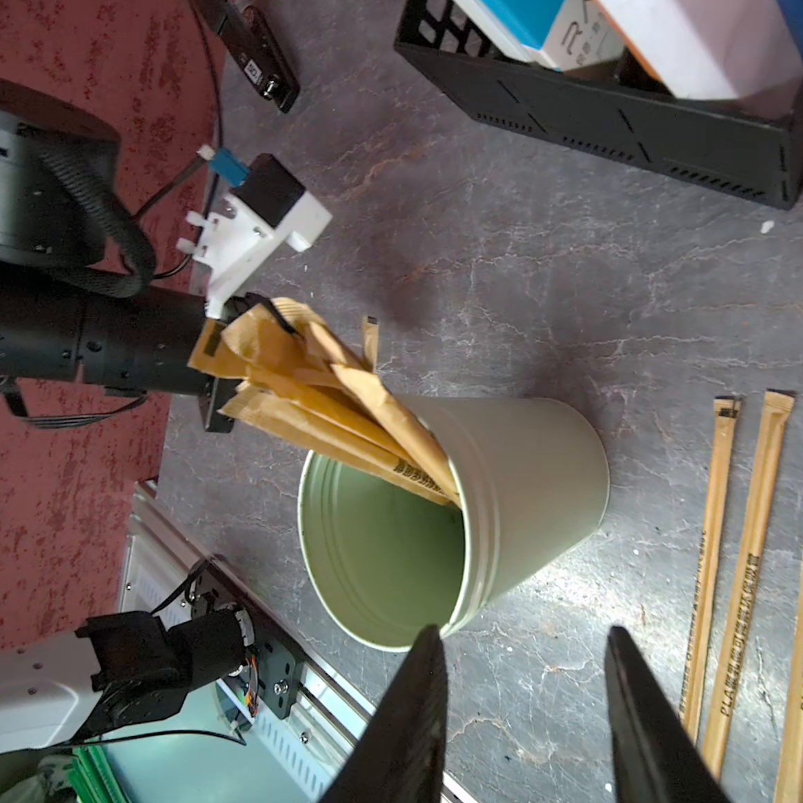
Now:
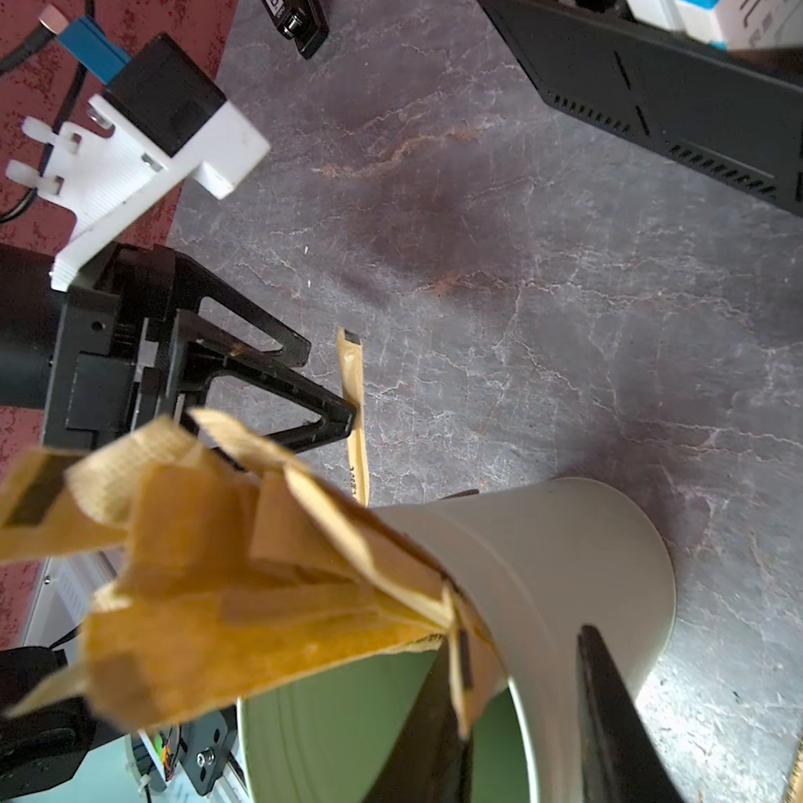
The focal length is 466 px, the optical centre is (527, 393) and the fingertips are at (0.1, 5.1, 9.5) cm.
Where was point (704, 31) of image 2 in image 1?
[544, 61]
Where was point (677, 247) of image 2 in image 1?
[579, 211]
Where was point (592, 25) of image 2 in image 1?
[477, 65]
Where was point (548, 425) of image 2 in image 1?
[505, 365]
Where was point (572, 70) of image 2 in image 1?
[479, 95]
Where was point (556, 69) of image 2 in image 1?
[470, 95]
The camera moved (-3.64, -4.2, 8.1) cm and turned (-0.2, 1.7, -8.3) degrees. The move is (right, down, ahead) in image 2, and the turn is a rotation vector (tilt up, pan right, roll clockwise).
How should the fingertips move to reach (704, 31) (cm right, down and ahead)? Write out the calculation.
In image 1: (544, 61)
Lens distortion: small
Without the rotation = (544, 61) rotated by (0.2, -1.7, 8.3) degrees = (578, 64)
Shift in x = 578 − 704 = -126 px
Pixels from centre = 578 − 527 = 51 px
Depth = (focal length × move right − pixels from centre × move ahead) ÷ shift = (466 × (-3.64) − 51 × 8.1) ÷ (-126) = (-1696.24 − 413.1) ÷ (-126) = -2109.34 ÷ (-126) = 16.7 cm
Right of the camera ≈ 6.3 cm
Down from the camera ≈ -12.1 cm
Offset = (right, down, depth) − fingertips = (6.3, -12.1, 16.7) − (0.1, 5.1, 9.5) = (6.2, -17.2, 7.2) cm
Between the fingers? no
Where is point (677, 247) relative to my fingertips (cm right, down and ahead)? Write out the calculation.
In image 1: (579, 211)
Lens distortion: small
Without the rotation = (579, 211) rotated by (0.2, -1.7, 8.3) degrees = (591, 218)
Shift in x = 591 − 677 = -86 px
Pixels from centre = 591 − 527 = 64 px
Depth = (focal length × move right − pixels from centre × move ahead) ÷ shift = (466 × (-3.64) − 64 × 8.1) ÷ (-86) = (-1696.24 − 518.4) ÷ (-86) = -2214.64 ÷ (-86) = 25.8 cm
Right of the camera ≈ 8.3 cm
Down from the camera ≈ -7.6 cm
Offset = (right, down, depth) − fingertips = (8.3, -7.6, 25.8) − (0.1, 5.1, 9.5) = (8.2, -12.7, 16.3) cm
Between the fingers? no
